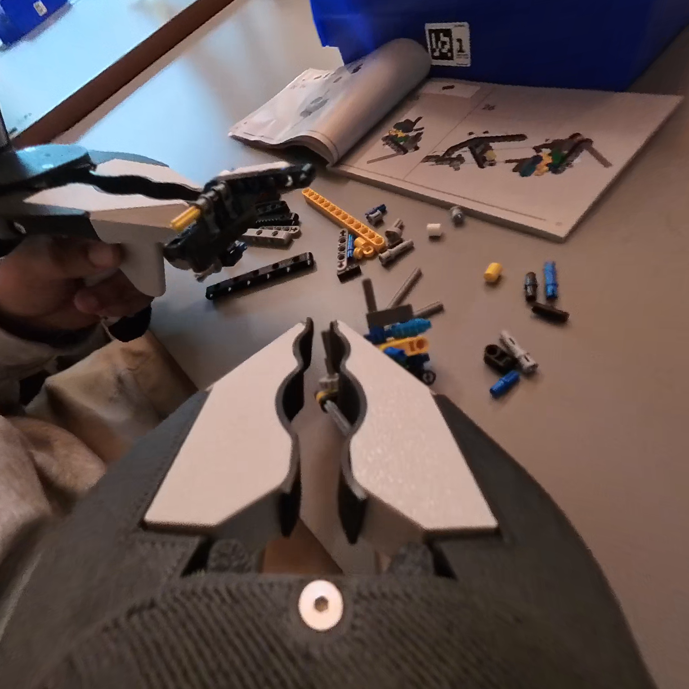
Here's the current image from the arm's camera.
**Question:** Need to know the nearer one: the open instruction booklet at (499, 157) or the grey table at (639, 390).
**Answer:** grey table

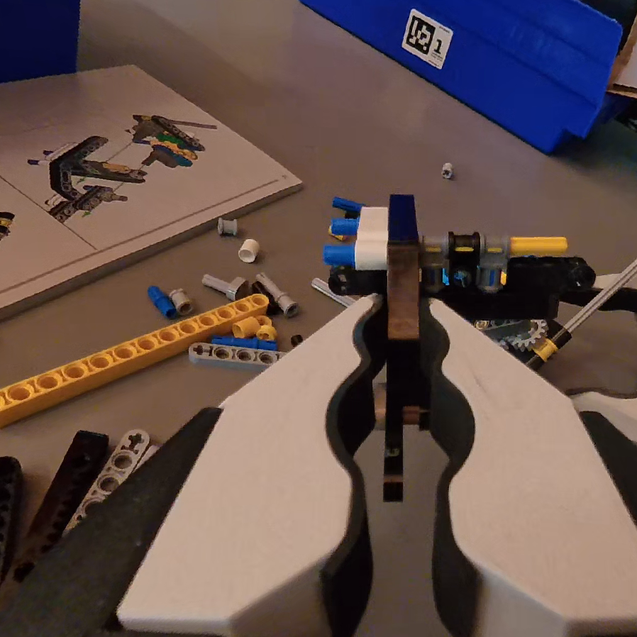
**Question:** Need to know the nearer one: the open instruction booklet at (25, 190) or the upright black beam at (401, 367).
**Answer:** upright black beam

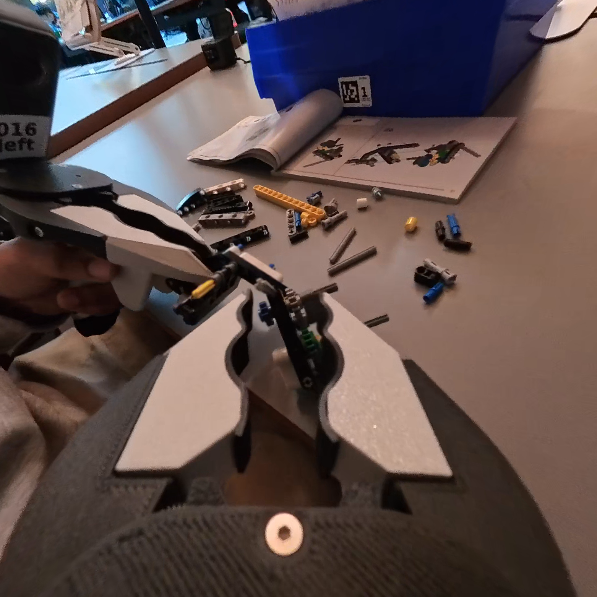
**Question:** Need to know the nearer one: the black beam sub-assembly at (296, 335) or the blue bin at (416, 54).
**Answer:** black beam sub-assembly

